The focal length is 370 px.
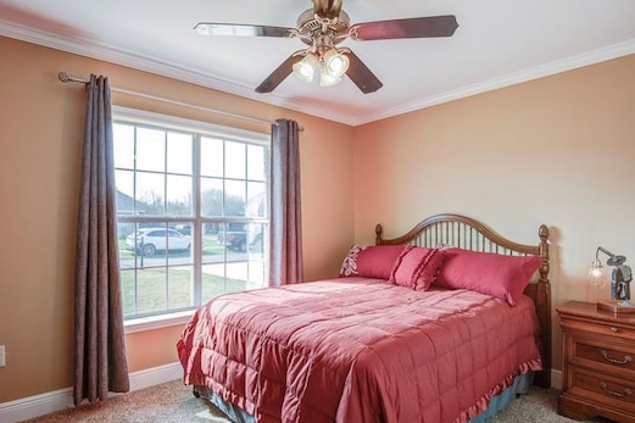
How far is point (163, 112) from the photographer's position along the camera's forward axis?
2959mm

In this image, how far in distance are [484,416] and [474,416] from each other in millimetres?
285

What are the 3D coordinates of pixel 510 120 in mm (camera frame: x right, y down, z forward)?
(1657, -788, 3313)

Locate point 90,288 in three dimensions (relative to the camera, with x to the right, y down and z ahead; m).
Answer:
(-1.52, 0.51, 2.42)

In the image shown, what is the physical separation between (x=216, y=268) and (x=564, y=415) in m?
2.78

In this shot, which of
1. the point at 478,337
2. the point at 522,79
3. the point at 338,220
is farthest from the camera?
the point at 338,220

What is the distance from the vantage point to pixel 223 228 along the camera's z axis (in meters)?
3.42

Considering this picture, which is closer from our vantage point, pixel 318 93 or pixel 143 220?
pixel 143 220

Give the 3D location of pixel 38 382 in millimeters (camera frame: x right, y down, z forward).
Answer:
(-1827, 1117, 2341)

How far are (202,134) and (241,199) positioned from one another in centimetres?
71

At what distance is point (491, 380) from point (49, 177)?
3097 mm

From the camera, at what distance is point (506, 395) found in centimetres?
251

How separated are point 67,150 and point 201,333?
5.12ft

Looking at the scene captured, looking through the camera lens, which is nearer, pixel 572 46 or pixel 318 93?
pixel 572 46

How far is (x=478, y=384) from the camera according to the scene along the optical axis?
214 centimetres

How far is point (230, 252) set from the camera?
3.48 meters

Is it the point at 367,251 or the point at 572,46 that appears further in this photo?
the point at 367,251

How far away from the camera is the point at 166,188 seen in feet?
10.0

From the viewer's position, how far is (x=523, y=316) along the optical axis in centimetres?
270

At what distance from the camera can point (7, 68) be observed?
2.28 metres

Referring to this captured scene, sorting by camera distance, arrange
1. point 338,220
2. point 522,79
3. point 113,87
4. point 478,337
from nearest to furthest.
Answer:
point 478,337, point 113,87, point 522,79, point 338,220

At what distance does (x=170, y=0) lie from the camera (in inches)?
82.5

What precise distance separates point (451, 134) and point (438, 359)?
2444 millimetres
